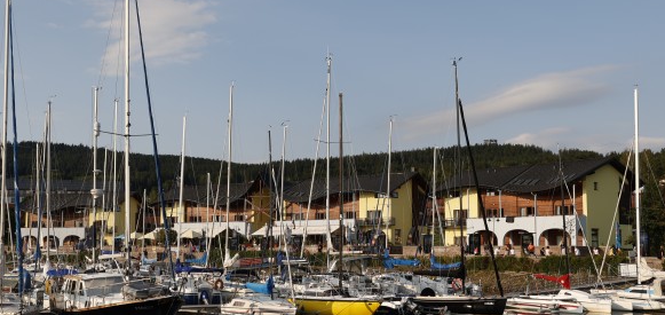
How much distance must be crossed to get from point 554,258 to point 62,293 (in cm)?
3971

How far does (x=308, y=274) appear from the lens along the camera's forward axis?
47.8 m

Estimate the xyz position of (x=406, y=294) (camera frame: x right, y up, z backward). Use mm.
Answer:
(4444, -8216, -45467)

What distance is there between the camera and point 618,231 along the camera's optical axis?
207ft

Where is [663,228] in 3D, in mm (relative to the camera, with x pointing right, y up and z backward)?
(31680, -6815, -73720)

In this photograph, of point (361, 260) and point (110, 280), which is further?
point (361, 260)

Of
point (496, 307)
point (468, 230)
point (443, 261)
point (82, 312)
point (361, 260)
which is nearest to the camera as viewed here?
point (82, 312)

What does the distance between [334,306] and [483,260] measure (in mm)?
27615

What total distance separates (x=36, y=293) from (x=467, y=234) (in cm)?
5006

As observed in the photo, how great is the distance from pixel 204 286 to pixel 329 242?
9.07m

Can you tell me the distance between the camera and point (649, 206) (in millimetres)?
75114

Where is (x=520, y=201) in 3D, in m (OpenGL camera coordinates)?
(18.67, -4.34, -76.20)

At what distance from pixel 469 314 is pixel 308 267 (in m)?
13.2

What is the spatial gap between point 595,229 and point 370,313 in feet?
136

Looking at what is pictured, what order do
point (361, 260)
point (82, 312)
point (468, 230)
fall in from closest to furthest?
point (82, 312) < point (361, 260) < point (468, 230)

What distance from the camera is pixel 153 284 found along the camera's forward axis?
3318cm

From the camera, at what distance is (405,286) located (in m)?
46.5

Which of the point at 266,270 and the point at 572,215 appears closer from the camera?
the point at 266,270

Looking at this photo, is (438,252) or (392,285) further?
(438,252)

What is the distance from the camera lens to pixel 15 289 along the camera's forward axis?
165ft

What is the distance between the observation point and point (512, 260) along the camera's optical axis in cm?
6265

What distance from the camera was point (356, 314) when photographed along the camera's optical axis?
126ft

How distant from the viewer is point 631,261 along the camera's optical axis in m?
56.4
